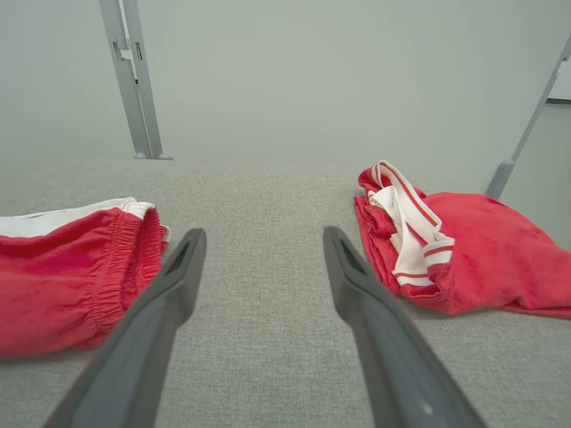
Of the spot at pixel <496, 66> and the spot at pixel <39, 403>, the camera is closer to the spot at pixel <39, 403>.
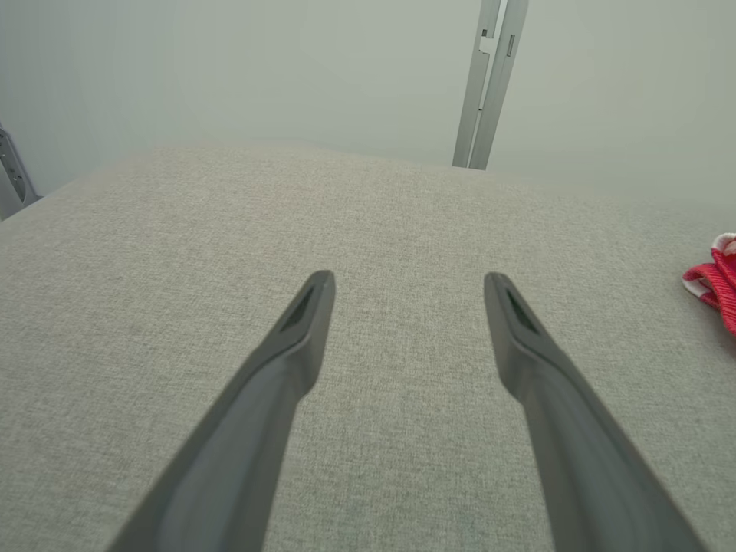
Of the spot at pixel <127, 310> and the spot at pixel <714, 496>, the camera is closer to the spot at pixel <714, 496>.
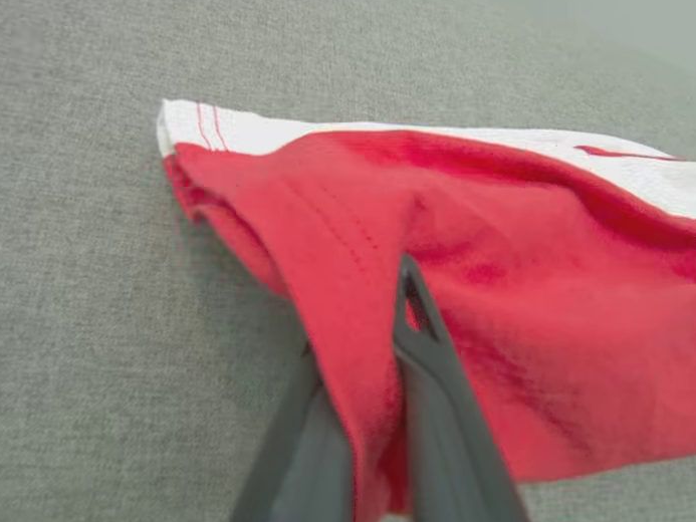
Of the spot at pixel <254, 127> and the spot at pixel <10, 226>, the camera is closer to the spot at pixel <10, 226>.
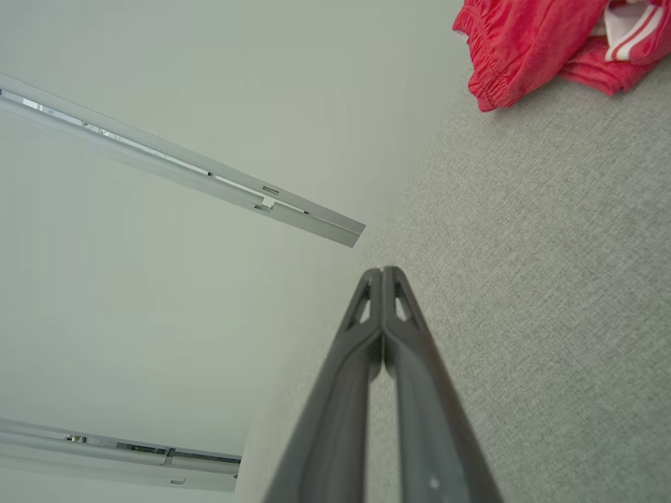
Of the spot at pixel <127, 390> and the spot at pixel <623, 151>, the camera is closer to the spot at pixel <623, 151>.
